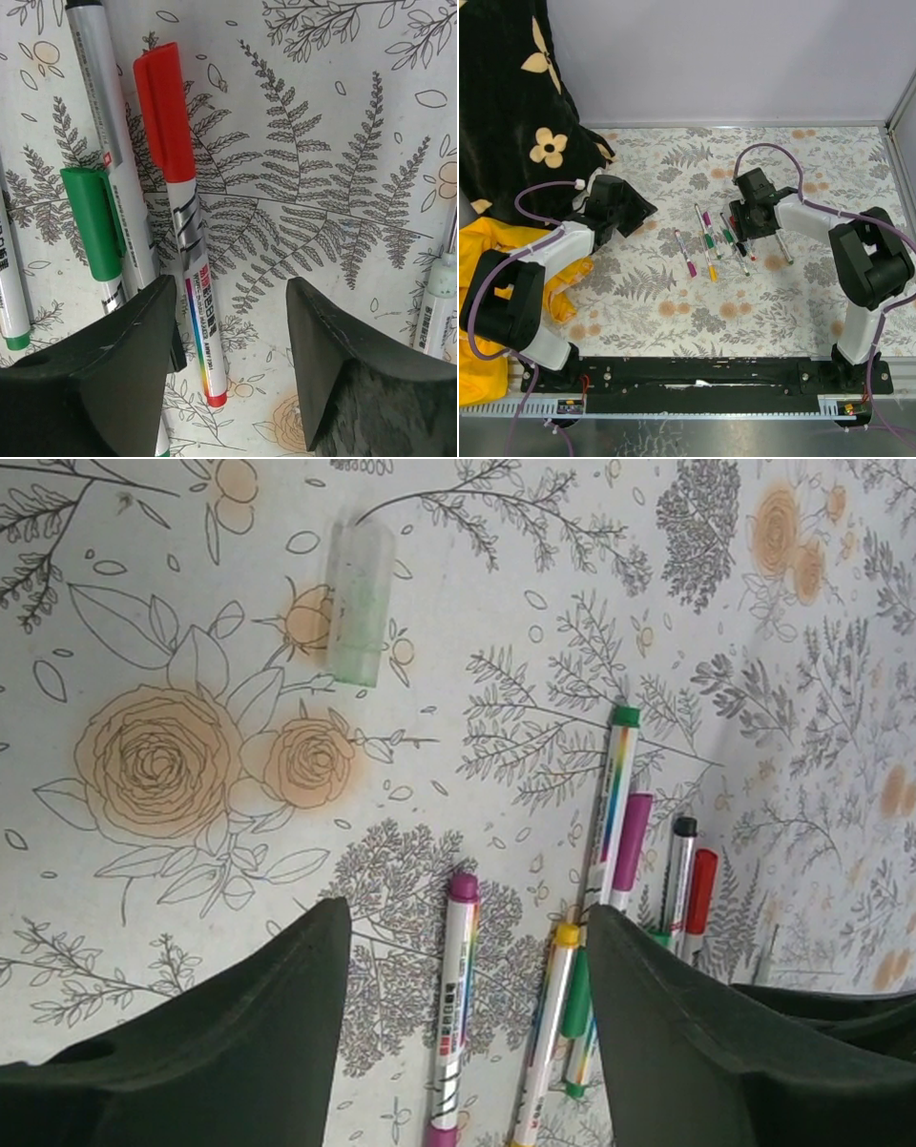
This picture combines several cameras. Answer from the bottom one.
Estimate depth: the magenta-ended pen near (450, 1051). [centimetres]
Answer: In camera coordinates, the magenta-ended pen near (450, 1051) has a depth of 25.8 centimetres.
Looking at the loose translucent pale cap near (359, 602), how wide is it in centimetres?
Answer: The loose translucent pale cap near (359, 602) is roughly 1.5 centimetres across.
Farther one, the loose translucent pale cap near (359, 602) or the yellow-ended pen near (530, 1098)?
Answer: Given the loose translucent pale cap near (359, 602) and the yellow-ended pen near (530, 1098), the farther one from the lens is the yellow-ended pen.
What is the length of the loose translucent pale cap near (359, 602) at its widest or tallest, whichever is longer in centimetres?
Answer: The overall length of the loose translucent pale cap near (359, 602) works out to 4.4 centimetres.
